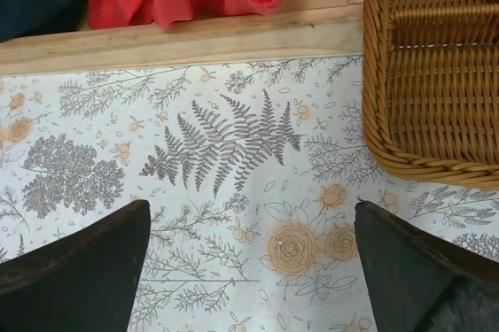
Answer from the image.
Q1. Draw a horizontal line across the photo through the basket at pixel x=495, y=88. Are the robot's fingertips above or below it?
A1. The robot's fingertips appear below the basket at pixel x=495, y=88 in the photo.

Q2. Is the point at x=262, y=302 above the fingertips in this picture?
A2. No.

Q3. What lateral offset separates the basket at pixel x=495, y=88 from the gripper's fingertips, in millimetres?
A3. With respect to the gripper tips, the lateral displacement of the basket at pixel x=495, y=88 is 192 millimetres right.

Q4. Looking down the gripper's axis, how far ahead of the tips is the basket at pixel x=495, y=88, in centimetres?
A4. Along where the gripper points, the separation between its tips and the basket at pixel x=495, y=88 is 15.9 centimetres.

